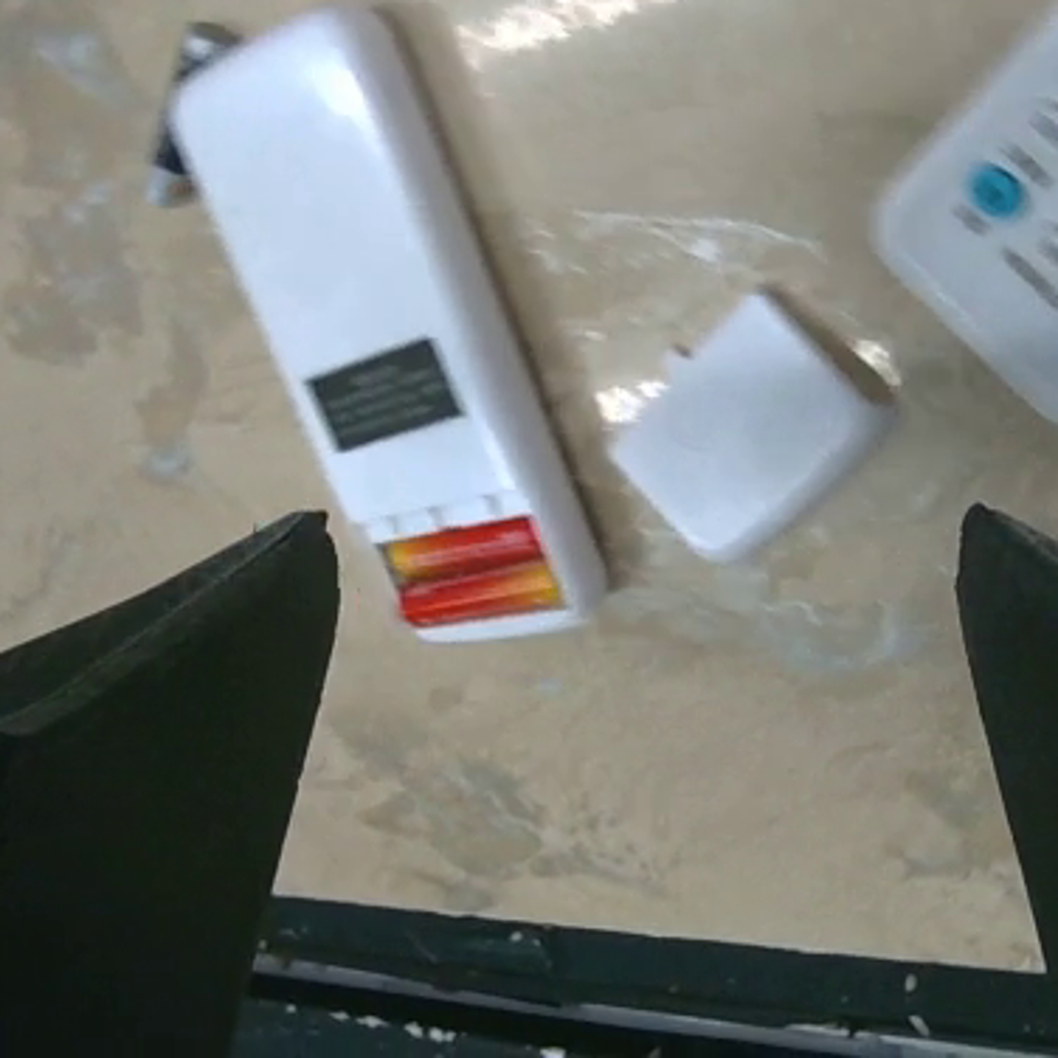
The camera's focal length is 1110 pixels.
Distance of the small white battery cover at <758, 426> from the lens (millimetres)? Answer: ~204 mm
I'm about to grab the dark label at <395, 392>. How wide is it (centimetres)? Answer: ~1.6 cm
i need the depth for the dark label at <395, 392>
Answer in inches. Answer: ~8.8 in
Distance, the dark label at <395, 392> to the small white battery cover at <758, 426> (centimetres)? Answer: ~7.4 cm
